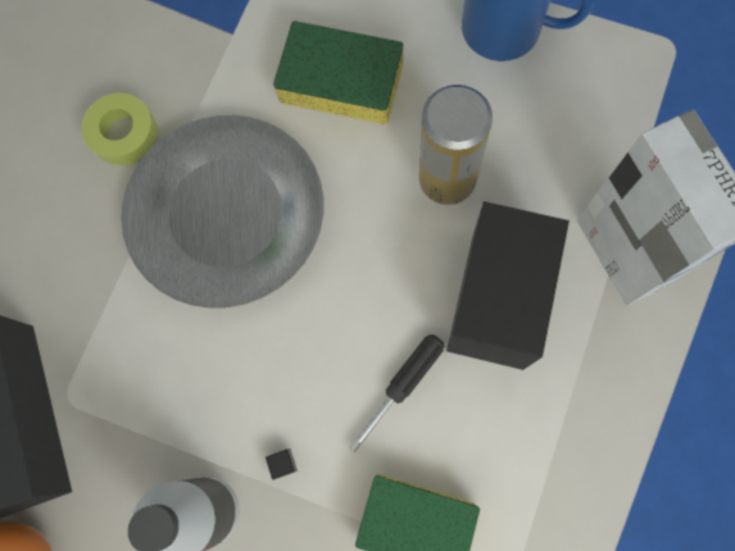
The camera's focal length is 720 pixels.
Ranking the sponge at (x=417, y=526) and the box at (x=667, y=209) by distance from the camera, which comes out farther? The sponge.
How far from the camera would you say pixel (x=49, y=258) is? Around 66.5 cm.
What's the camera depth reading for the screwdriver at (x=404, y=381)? Around 60.4 cm.
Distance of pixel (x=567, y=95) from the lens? Around 67.7 cm.
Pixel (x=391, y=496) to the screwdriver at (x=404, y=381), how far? Around 9.4 cm.
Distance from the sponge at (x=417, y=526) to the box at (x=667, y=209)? Around 29.9 cm.
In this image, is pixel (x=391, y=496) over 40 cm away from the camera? Yes.
